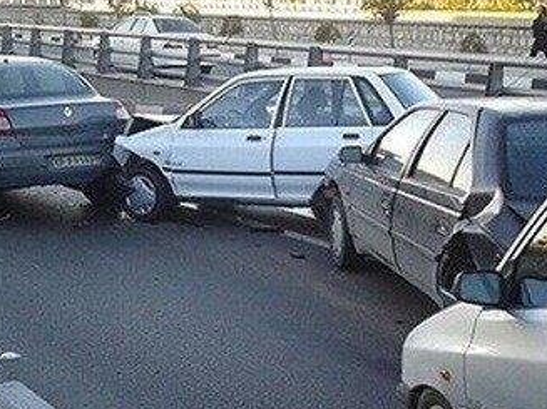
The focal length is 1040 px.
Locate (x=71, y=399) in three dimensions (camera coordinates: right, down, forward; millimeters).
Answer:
(-947, 918, 4928)

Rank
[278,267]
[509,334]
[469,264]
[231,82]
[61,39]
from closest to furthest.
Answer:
[509,334], [469,264], [278,267], [231,82], [61,39]

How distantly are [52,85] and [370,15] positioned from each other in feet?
10.6

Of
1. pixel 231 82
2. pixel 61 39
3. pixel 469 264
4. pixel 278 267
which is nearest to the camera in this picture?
pixel 469 264

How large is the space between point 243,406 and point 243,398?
0.33ft

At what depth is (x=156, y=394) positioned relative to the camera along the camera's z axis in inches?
195

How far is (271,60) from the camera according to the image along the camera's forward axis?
14847 mm

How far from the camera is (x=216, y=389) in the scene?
196 inches

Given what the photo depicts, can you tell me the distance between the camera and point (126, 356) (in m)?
5.49

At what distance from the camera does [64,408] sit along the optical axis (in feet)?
15.9

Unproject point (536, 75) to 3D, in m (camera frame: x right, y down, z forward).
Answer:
(2.21, -1.09, 8.69)

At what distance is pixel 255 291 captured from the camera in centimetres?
657

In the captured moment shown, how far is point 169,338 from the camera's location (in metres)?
5.74

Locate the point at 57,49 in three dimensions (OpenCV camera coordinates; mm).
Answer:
(-3324, -2400, 16333)

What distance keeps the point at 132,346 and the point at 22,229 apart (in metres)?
3.33

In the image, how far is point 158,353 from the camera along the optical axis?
550 cm

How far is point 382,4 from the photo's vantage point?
652 centimetres

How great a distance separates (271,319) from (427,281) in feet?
3.55

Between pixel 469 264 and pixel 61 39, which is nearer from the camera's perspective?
pixel 469 264

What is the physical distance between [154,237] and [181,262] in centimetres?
94

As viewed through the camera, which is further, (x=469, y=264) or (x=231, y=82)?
(x=231, y=82)

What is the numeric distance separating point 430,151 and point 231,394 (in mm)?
1750
